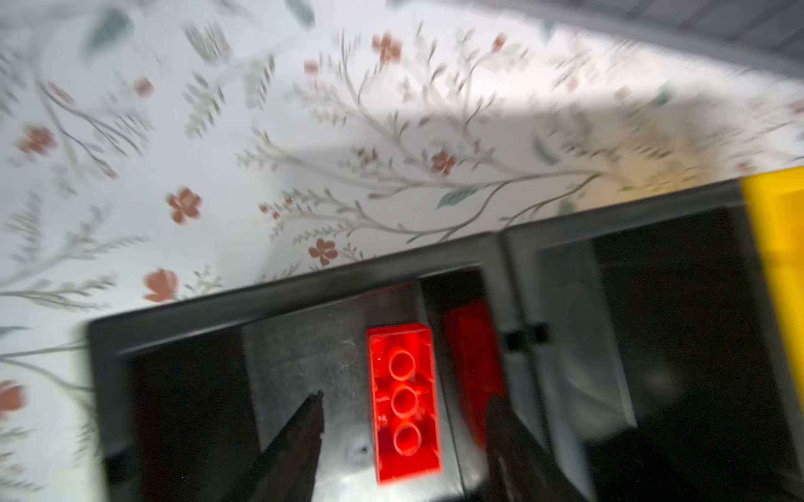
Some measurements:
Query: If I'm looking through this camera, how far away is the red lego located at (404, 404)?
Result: roughly 137 mm
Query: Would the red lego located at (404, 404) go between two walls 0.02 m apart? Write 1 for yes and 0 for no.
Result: 0
